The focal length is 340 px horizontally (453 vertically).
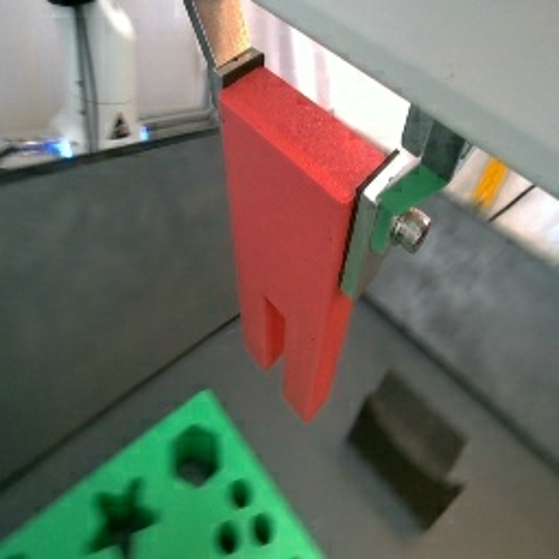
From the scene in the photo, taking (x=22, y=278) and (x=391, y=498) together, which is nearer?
(x=22, y=278)

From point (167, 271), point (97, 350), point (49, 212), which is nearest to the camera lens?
point (49, 212)

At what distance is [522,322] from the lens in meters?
0.545

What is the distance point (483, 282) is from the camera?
576 mm

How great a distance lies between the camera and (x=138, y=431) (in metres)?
0.391

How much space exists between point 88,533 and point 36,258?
213 mm

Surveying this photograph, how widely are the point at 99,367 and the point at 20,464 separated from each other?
0.318 feet

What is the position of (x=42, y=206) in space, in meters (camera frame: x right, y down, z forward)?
(-0.246, -0.061, 0.362)

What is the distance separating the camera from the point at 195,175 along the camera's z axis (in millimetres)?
491

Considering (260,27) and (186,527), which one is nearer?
(186,527)

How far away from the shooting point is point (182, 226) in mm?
472

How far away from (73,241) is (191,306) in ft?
0.517

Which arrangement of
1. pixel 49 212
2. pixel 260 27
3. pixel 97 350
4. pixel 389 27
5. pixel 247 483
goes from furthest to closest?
1. pixel 260 27
2. pixel 97 350
3. pixel 49 212
4. pixel 247 483
5. pixel 389 27

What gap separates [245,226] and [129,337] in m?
0.315

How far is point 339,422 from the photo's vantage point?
461 mm

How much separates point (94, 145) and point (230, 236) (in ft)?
0.861

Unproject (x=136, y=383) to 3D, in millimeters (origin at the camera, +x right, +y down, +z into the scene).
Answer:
(-168, 94, 419)

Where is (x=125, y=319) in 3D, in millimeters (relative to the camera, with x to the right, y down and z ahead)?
(-179, 35, 414)

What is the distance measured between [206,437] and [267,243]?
263mm

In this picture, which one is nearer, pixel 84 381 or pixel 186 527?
pixel 186 527

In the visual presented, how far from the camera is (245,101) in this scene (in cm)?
12.6

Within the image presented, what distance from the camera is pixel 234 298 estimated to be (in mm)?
527

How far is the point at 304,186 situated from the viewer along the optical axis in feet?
0.369
